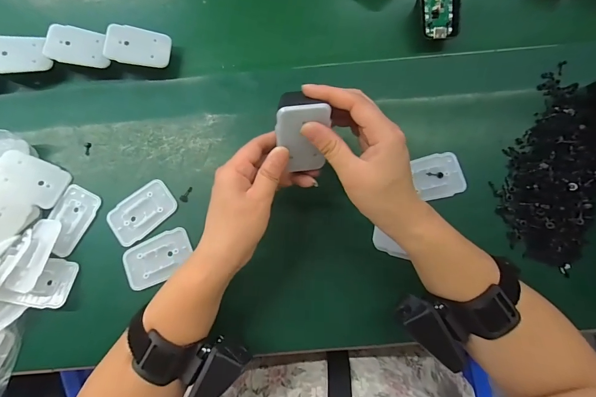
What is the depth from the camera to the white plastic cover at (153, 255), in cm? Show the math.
Opposite edges: (126, 275), (190, 243)
Actual span across the line of sight ≈ 7.3 cm
Apparent span = √((190 − 126)² + (275 − 243)²) = 72 px
Focal length ≈ 330 px
Distance = focal length × actual span / apparent span = 330 × 7.3 / 72 = 33.5 cm
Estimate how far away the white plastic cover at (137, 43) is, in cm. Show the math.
Opposite edges: (104, 42), (171, 51)
Actual span across the line of sight ≈ 7.9 cm
Apparent span = √((171 − 104)² + (51 − 42)²) = 68 px
Distance = focal length × actual span / apparent span = 330 × 7.9 / 68 = 38.3 cm
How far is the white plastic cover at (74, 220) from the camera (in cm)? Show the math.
Opposite edges: (91, 192), (51, 252)
Actual span across the line of sight ≈ 7.7 cm
Apparent span = √((91 − 51)² + (252 − 192)²) = 72 px
Distance = focal length × actual span / apparent span = 330 × 7.7 / 72 = 35.3 cm
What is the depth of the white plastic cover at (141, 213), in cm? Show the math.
Opposite edges: (113, 233), (170, 192)
Actual span across the line of sight ≈ 7.5 cm
Apparent span = √((170 − 113)² + (233 − 192)²) = 70 px
Distance = focal length × actual span / apparent span = 330 × 7.5 / 70 = 35.4 cm
